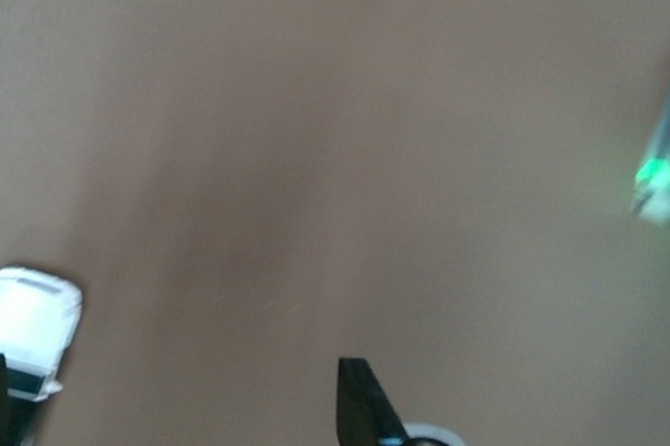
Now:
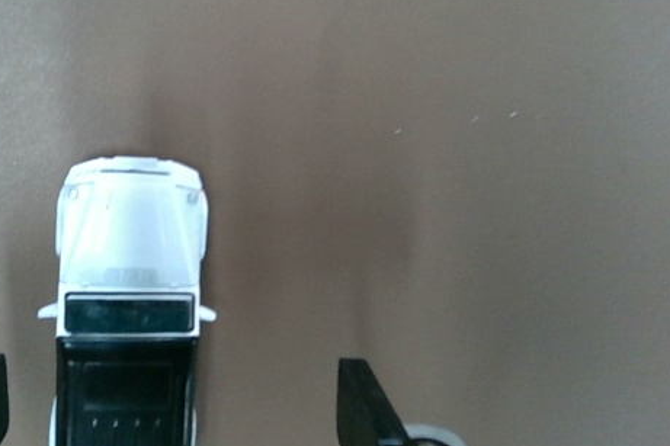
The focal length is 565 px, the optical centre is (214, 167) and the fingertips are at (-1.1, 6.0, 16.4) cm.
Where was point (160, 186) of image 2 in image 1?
[51, 299]
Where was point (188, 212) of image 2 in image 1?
[62, 321]
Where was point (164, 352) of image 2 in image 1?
[20, 405]
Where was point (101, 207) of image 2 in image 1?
[9, 302]
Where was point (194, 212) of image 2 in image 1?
[66, 322]
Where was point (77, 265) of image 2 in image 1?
out of view
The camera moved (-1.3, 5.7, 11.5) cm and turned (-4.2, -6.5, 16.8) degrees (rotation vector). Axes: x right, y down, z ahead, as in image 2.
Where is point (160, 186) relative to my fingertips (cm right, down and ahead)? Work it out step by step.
In image 1: (51, 299)
Lens distortion: small
Corrected for the turn = (51, 299) rotated by (4.2, 6.5, -16.8) degrees = (157, 285)
Disparity in y = 285 - 186 = 99 px
Pixels from centre = 285 - 167 = 118 px
Depth = (focal length * move down - pixels from centre * move ahead) / disparity = (565 * 5.7 - 118 * 11.5) / 99 = (3220.5 - 1357) / 99 = 1863.5 / 99 = 18.8 cm
Right of the camera = (x - centre x) * depth / focal length = (160 - 214) * 18.8 / 565 = -1.8 cm
Down from the camera = (y - centre y) * depth / focal length = (186 - 167) * 18.8 / 565 = 0.6 cm
Offset = (right, down, depth) - fingertips = (-1.8, 0.6, 18.8) - (-1.1, 6.0, 16.4) = (-0.7, -5.4, 2.4) cm
Between the fingers? no
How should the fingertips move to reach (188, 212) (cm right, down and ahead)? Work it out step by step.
In image 1: (62, 321)
Lens distortion: small
Corrected for the turn = (62, 321) rotated by (4.2, 6.5, -16.8) degrees = (173, 302)
Disparity in y = 302 - 212 = 90 px
Pixels from centre = 302 - 167 = 135 px
Depth = (focal length * move down - pixels from centre * move ahead) / disparity = (565 * 5.7 - 135 * 11.5) / 90 = (3220.5 - 1552.5) / 90 = 1668 / 90 = 18.5 cm
Right of the camera = (x - centre x) * depth / focal length = (188 - 214) * 18.5 / 565 = -0.9 cm
Down from the camera = (y - centre y) * depth / focal length = (212 - 167) * 18.5 / 565 = 1.5 cm
Offset = (right, down, depth) - fingertips = (-0.9, 1.5, 18.5) - (-1.1, 6.0, 16.4) = (0.2, -4.5, 2.1) cm
Between the fingers? no
